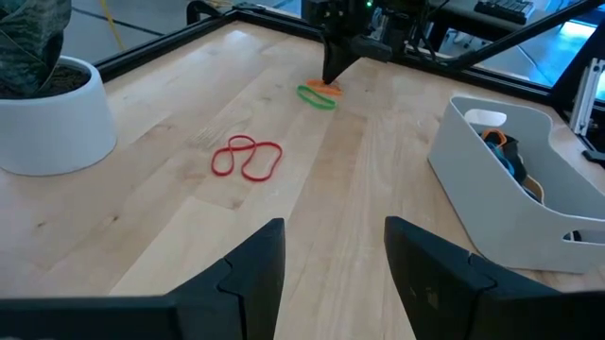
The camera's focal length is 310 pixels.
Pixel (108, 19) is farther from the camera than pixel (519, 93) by 196.7 cm.
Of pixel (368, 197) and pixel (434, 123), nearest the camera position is pixel (368, 197).
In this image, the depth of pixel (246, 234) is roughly 26.1 cm.
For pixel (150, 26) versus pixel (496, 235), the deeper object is pixel (150, 26).
